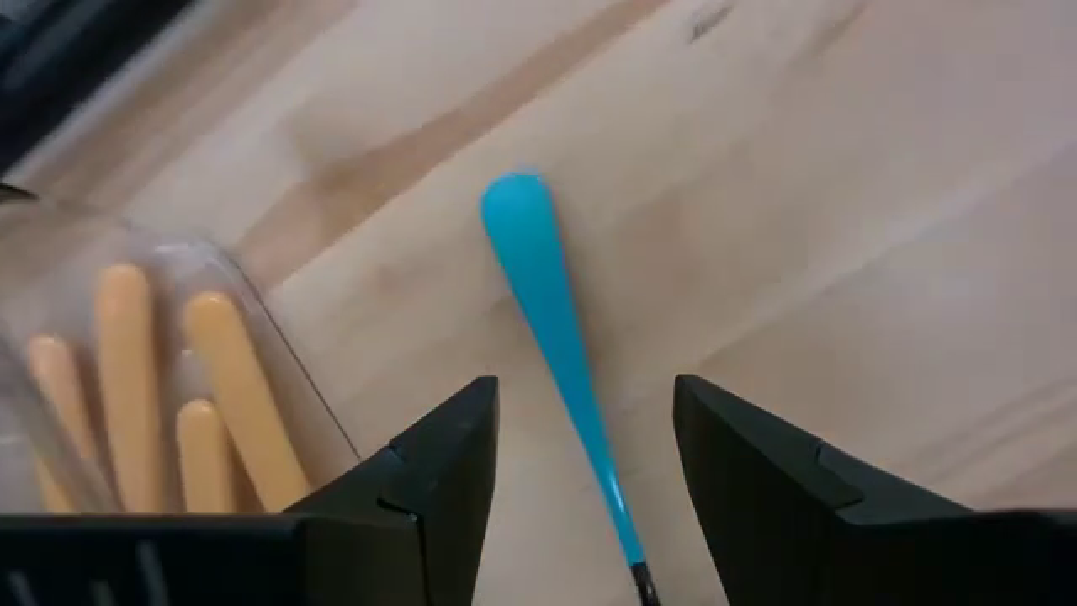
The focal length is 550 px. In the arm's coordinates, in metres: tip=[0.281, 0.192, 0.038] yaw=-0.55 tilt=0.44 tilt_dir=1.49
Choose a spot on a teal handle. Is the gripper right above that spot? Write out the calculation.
Teal handle: pixel (547, 312)
Where the gripper would land: (612, 381)
Error right in the picture ≈ -0.018 m
Error up in the picture ≈ 0.020 m
Picture right, in the arm's axes = (cos(yaw), sin(yaw)) = (cos(-0.55), sin(-0.55)) = (0.853, -0.523)
Picture up, in the arm's axes = (-sin(yaw), cos(yaw)) = (0.523, 0.853)
Move = error right · picture right + error up · picture up = -0.018 · (0.853, -0.523) + 0.020 · (0.523, 0.853) = (-0.005, 0.026) m
New position = tip + move = (0.281, 0.192) + (-0.005, 0.026) = (0.276, 0.218) m
Distance to move = √((-0.005)² + 0.026²) = 0.026 m
Lined up (within 0.02 m)? 0.026 ≥ 0.02, so no
